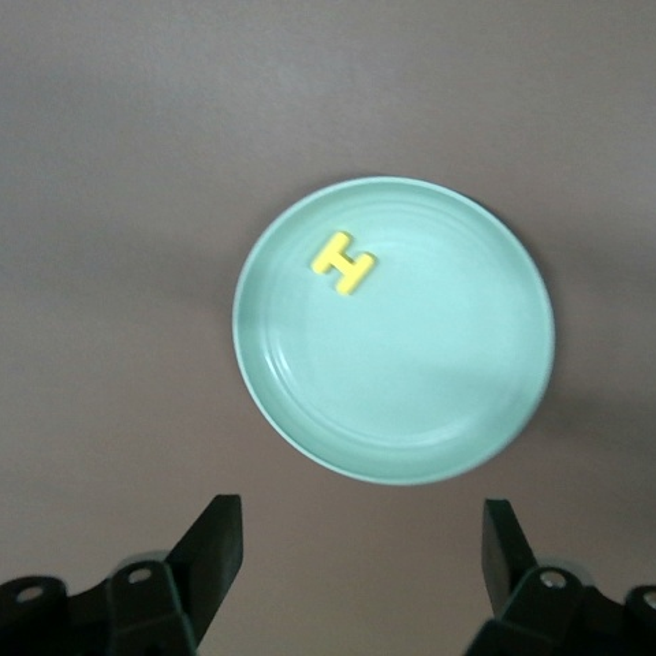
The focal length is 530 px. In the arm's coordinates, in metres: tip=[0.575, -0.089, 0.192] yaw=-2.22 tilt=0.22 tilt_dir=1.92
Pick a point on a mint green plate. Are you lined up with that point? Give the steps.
Mint green plate: at (405, 379)
Spot straight below the gripper: (414, 349)
Error right in the image ≈ -0.006 m
Error up in the image ≈ -0.021 m
Image right, in the arm's axes = (cos(yaw), sin(yaw)) = (cos(-2.22), sin(-2.22)) = (-0.605, -0.797)
Image up, in the arm's axes = (-sin(yaw), cos(yaw)) = (0.797, -0.605)
Move = error right × image right + error up × image up = -0.006 × (-0.605, -0.797) + (-0.021) × (0.797, -0.605) = (-0.013, 0.017) m
Goal = tip + move = (0.575, -0.089) + (-0.013, 0.017) = (0.562, -0.072) m
Distance to move = √((-0.013)² + 0.017²) = 0.021 m
Lined up (within 0.02 m)? 0.021 ≥ 0.02, so no
